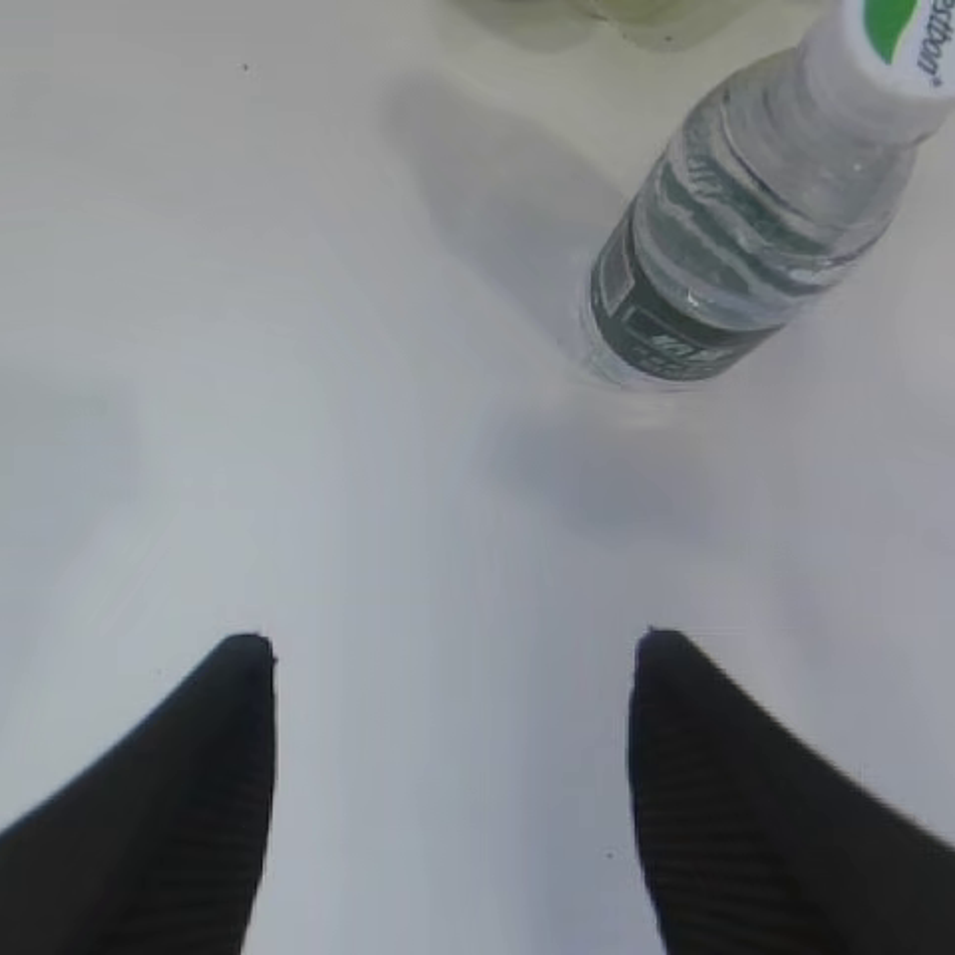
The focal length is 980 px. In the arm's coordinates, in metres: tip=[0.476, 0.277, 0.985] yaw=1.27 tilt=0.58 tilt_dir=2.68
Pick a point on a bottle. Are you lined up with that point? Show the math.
Bottle: at (735, 239)
Going straight down, the gripper lands at: (379, 666)
Gap right in the image ≈ 0.079 m
Gap up in the image ≈ 0.106 m
Image right, in the arm's axes = (cos(yaw), sin(yaw)) = (cos(1.27), sin(1.27)) = (0.296, 0.955)
Image up, in the arm's axes = (-sin(yaw), cos(yaw)) = (-0.955, 0.296)
Move = gap right × image right + gap up × image up = 0.079 × (0.296, 0.955) + 0.106 × (-0.955, 0.296) = (-0.078, 0.107) m
New position = tip + move = (0.476, 0.277) + (-0.078, 0.107) = (0.398, 0.384) m
Distance to move = √((-0.078)² + 0.107²) = 0.132 m
Lined up (within 0.02 m)? 0.132 ≥ 0.02, so no
